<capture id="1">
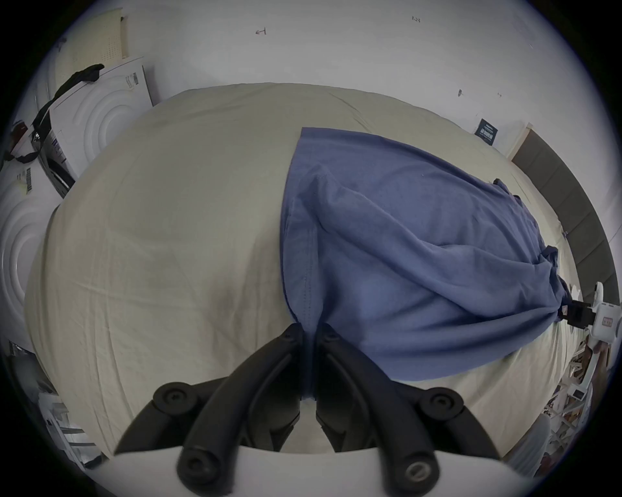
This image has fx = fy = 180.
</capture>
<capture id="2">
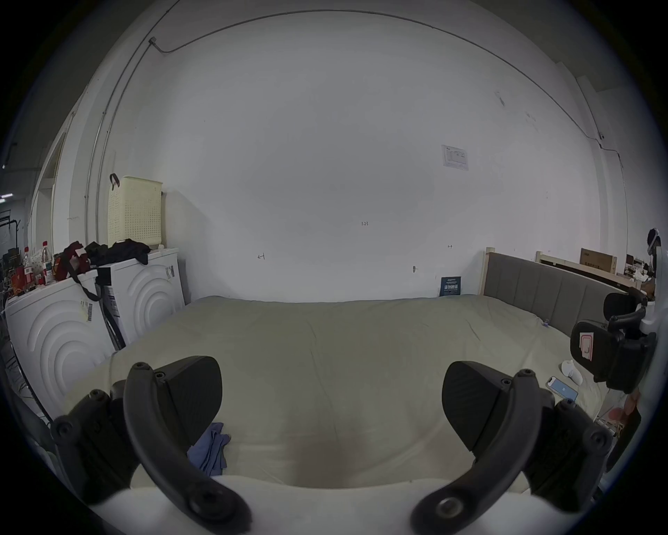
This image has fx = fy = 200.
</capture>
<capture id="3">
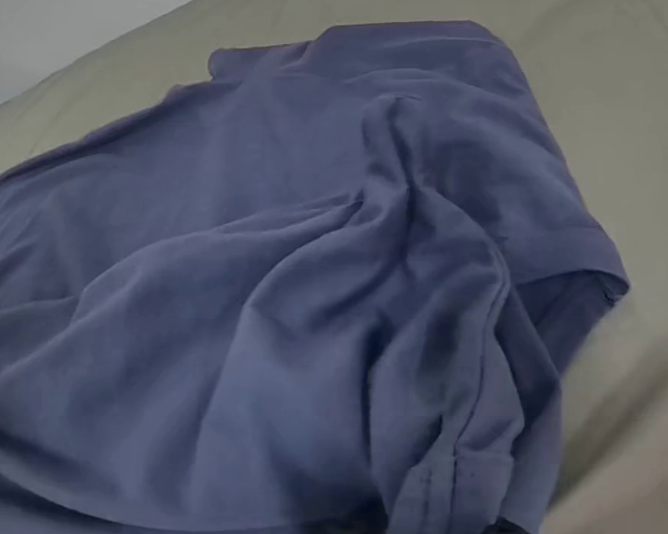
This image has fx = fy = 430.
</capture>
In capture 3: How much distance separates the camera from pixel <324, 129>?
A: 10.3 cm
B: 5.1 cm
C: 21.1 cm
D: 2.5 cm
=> C
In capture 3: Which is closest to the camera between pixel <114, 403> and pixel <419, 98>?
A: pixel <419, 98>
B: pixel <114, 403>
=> B
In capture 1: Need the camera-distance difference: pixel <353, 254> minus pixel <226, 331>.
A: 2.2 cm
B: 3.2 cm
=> B
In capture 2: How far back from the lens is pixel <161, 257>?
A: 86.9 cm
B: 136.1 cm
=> A
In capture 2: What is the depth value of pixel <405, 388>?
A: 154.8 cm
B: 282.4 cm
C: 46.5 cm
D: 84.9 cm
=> C
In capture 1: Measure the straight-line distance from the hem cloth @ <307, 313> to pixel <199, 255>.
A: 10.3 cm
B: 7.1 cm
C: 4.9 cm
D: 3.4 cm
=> A
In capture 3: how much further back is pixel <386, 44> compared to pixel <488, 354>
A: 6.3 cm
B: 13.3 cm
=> B
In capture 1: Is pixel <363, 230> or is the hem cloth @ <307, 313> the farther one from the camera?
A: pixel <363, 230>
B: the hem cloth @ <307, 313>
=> A
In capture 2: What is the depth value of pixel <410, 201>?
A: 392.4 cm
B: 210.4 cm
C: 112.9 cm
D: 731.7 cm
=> C
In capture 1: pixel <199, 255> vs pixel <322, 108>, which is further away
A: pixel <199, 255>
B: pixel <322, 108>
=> B
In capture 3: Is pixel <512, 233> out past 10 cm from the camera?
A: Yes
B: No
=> A
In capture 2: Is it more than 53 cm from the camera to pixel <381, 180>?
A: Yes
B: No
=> A
